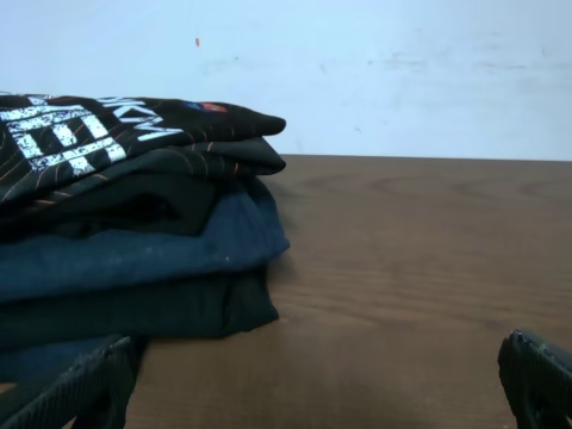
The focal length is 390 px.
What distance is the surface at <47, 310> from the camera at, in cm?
25.6 cm
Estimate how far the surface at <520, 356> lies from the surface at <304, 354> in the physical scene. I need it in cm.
22.4 cm
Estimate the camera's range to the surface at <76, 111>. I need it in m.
0.293 m
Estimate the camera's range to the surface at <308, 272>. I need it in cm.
37.3 cm
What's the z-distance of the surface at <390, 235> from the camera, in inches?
16.5 in
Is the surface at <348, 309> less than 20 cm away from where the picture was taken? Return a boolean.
false
